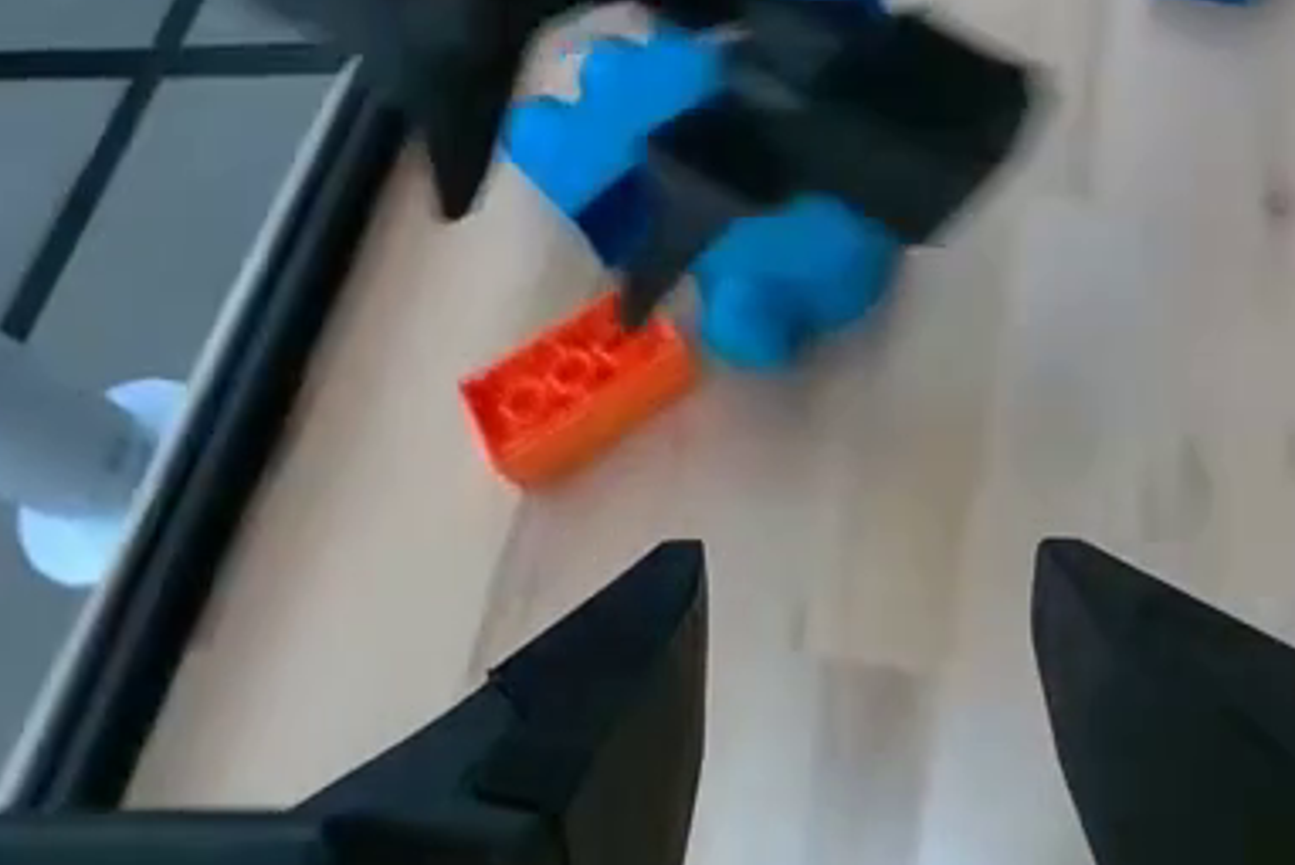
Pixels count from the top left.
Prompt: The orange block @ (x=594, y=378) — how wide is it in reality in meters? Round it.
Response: 0.04

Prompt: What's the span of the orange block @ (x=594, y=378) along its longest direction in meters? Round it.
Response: 0.06

